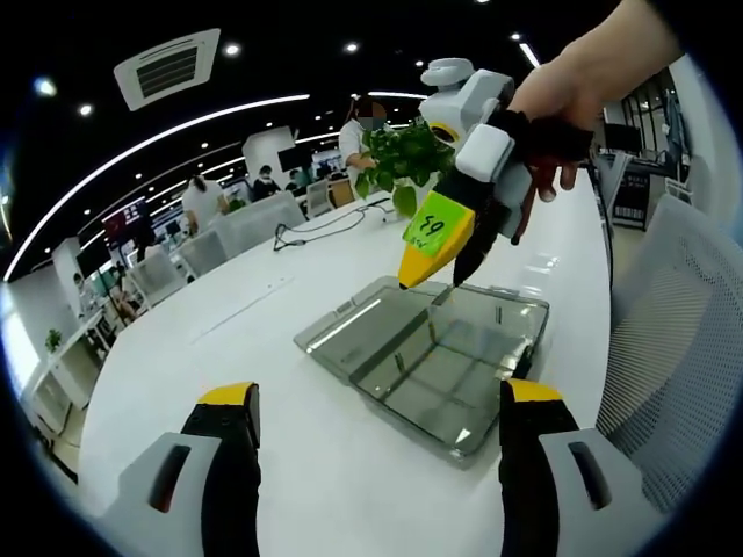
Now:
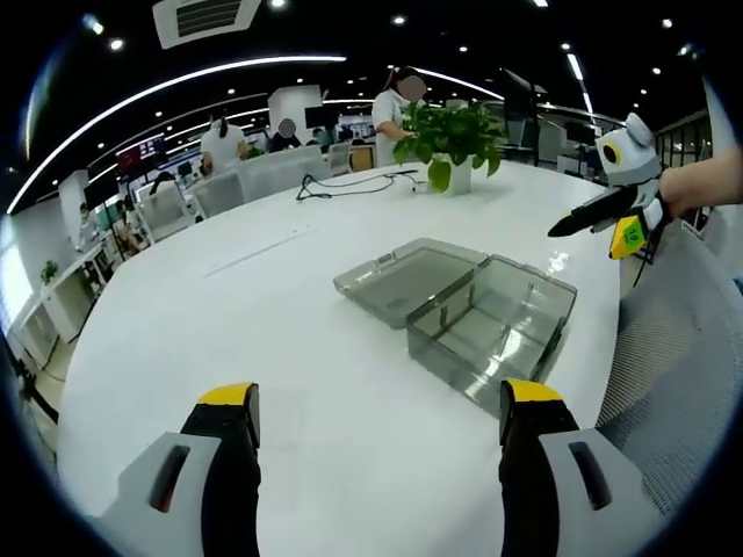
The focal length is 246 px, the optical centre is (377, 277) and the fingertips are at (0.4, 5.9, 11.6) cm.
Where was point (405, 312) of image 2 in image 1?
[357, 367]
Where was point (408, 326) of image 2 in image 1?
[354, 384]
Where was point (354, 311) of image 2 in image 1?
[315, 369]
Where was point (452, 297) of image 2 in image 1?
[407, 340]
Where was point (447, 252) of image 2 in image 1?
[409, 288]
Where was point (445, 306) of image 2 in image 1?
[398, 353]
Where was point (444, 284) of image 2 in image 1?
[400, 328]
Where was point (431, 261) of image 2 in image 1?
[391, 301]
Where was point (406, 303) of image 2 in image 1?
[360, 354]
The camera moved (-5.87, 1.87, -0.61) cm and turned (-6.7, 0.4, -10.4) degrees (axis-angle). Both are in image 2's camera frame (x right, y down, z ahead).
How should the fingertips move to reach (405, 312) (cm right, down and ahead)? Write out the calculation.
Same point in image 1: (357, 367)
Lens distortion: small
Corrected for the turn = (357, 367) rotated by (6.7, -0.4, 10.4) degrees = (343, 331)
Disparity in x = 343 - 405 = -62 px
Pixels from centre = 343 - 377 = -34 px
Depth = (focal length × move right - pixels from centre × move ahead) / disparity = (246 × (-5.87) - (-34) × (-0.61)) / (-62) = (-1444.02 - 20.74) / (-62) = -1464.76 / (-62) = 23.6 cm
Right of the camera = (x - centre x) × depth / focal length = (405 - 377) × 23.6 / 246 = 2.7 cm
Down from the camera = (y - centre y) × depth / focal length = (312 - 277) × 23.6 / 246 = 3.4 cm
Offset = (right, down, depth) - fingertips = (2.7, 3.4, 23.6) - (0.4, 5.9, 11.6) = (2.3, -2.5, 12.0) cm
Between the fingers? no
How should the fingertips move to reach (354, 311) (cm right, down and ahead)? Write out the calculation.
Same point in image 1: (315, 369)
Lens distortion: too large to triangulate
Estimated depth ≈ 28.4 cm
Right of the camera = (x - centre x) × depth / focal length = (354 - 377) × 28.4 / 246 = -2.7 cm
Down from the camera = (y - centre y) × depth / focal length = (311 - 277) × 28.4 / 246 = 3.9 cm
Offset = (right, down, depth) - fingertips = (-2.7, 3.9, 28.4) - (0.4, 5.9, 11.6) = (-3.1, -2.0, 16.8) cm
Between the fingers? no
